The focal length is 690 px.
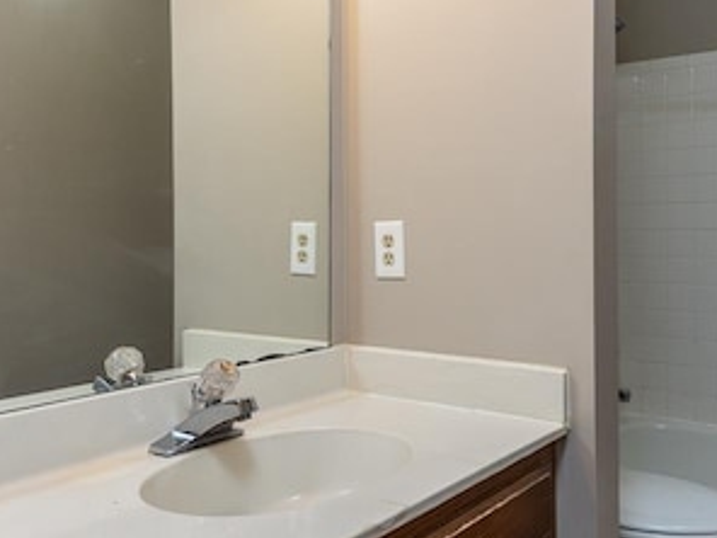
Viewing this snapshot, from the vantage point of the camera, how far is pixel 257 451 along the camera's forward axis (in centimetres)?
123

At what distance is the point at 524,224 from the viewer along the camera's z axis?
1281 mm

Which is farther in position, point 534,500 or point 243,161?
point 243,161

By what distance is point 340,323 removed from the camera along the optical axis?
61.3 inches

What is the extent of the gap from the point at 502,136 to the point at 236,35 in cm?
60

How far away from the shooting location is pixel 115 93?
1.27 m

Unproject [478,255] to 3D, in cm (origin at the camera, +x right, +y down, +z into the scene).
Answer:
(24, -3, 135)

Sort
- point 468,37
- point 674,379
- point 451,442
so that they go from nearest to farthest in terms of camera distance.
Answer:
point 451,442
point 468,37
point 674,379

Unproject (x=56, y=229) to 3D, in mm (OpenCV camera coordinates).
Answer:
(-466, -64, 1205)

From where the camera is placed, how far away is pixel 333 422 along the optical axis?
132 cm

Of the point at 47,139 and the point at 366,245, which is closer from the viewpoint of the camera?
the point at 47,139

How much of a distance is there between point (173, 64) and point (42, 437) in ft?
2.25

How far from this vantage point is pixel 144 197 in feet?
4.31

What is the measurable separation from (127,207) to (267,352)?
1.26ft

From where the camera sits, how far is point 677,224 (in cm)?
263

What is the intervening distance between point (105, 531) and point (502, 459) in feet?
1.78

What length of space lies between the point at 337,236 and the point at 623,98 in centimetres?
178

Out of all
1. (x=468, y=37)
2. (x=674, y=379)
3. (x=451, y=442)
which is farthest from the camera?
(x=674, y=379)

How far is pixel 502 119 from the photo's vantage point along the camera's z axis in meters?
1.31

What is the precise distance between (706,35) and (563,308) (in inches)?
76.7

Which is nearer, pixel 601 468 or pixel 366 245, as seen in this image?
pixel 601 468

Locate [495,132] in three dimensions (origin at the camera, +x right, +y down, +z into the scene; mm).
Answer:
(271, -266, 1318)

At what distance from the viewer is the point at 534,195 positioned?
126cm
